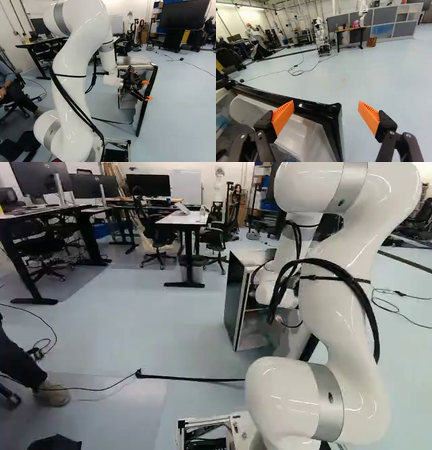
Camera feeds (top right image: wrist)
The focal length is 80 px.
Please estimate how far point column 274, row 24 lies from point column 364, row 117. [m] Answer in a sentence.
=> The distance from point column 274, row 24 to point column 364, row 117 is 9.7 metres.
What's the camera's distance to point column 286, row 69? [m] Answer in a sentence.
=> Looking through the camera, point column 286, row 69 is about 2.6 metres away.
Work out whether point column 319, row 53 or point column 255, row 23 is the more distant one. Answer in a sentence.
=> Out of point column 319, row 53 and point column 255, row 23, the one further from the camera is point column 255, row 23.
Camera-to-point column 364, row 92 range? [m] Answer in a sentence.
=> Point column 364, row 92 sits 1.3 metres from the camera.
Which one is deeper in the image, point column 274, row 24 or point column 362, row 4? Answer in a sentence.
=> Checking point column 362, row 4 against point column 274, row 24, the farther from the camera turns out to be point column 274, row 24.
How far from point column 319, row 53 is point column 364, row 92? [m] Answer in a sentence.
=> The vector from point column 364, row 92 to point column 319, row 53 has a length of 2.4 metres.
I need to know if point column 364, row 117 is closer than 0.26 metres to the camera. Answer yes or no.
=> yes
